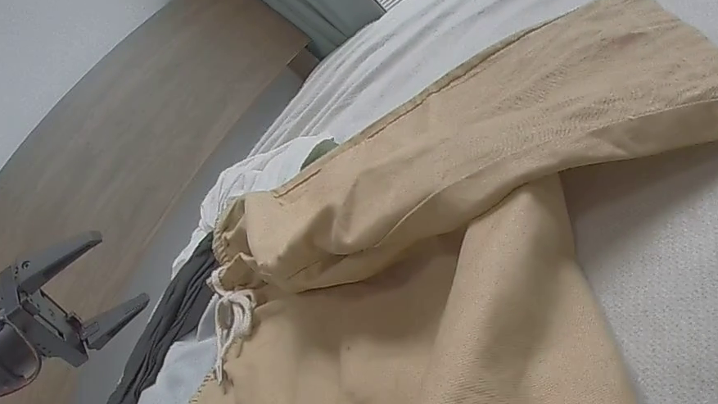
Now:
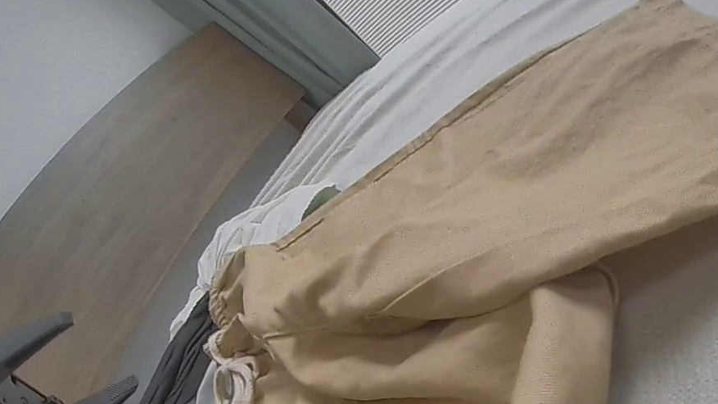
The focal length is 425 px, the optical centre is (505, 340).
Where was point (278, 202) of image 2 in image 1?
[279, 151]
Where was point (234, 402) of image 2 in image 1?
[233, 329]
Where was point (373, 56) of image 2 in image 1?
[377, 8]
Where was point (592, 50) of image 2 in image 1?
[566, 33]
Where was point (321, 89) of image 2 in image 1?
[324, 38]
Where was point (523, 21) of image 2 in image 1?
out of view
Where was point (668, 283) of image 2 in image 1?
[579, 237]
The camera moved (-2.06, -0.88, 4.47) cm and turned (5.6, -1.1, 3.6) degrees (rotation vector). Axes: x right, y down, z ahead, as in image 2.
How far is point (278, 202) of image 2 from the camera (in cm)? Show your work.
Match in image 1: (279, 151)
Lens distortion: too large to triangulate
Depth ≈ 50.6 cm
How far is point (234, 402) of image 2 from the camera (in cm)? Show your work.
Match in image 1: (233, 329)
Lens distortion: too large to triangulate
Depth ≈ 28.8 cm
